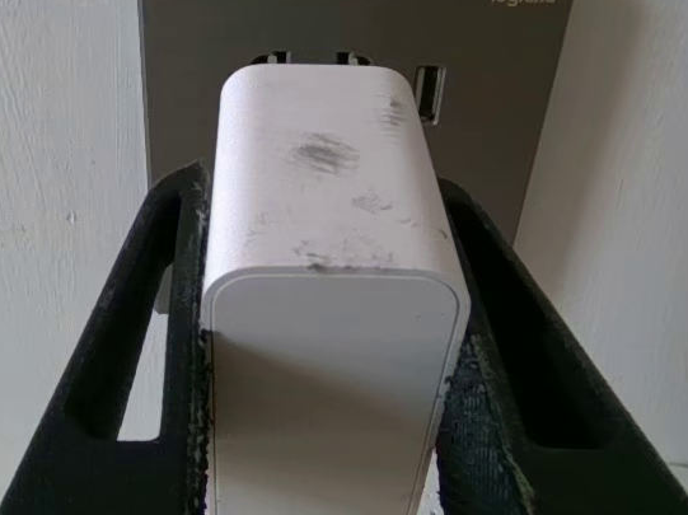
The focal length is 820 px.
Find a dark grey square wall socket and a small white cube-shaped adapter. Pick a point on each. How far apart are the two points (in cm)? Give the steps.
Dark grey square wall socket: pixel (449, 18), depth ≈ 16.2 cm
Small white cube-shaped adapter: pixel (336, 291), depth ≈ 9.1 cm
Difference across the image ≈ 5.8 cm
Depth difference = 16.2 − 9.1 = 7.1 cm
Total distance = √(difference across the image² + depth difference²) = √(5.8² + 7.1²) = 9.2 cm
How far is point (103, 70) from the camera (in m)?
0.174
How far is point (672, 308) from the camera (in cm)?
21.0
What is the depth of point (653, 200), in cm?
19.2
